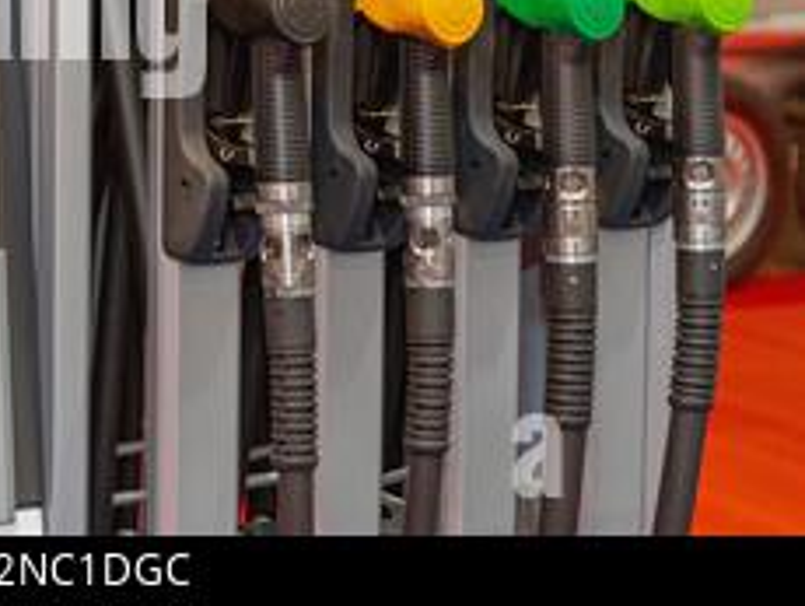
> need width of the black rubber hose at pixel (694, 278)
Best guess: 0.04 meters.
> Along the viewing direction, how far away is the black rubber hose at pixel (694, 278)?
About 2.86 meters.
